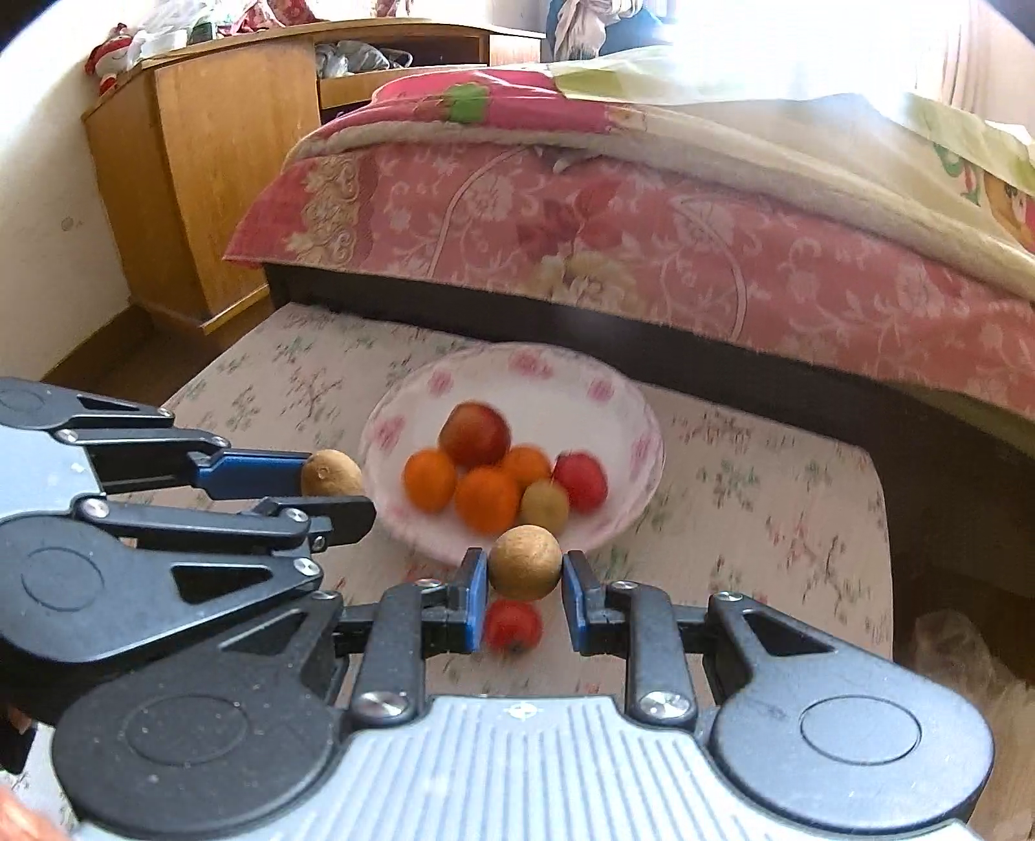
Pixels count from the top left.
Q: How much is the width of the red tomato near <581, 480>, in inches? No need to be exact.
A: 1 inch
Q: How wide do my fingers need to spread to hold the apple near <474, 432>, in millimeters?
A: 39 millimeters
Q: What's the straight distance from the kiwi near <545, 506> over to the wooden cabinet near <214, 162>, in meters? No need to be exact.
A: 0.81 meters
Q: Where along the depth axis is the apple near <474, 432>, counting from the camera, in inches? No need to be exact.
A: 11 inches
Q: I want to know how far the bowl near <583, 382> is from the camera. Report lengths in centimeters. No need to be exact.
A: 33 centimeters
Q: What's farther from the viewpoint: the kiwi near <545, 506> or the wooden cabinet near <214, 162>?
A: the wooden cabinet
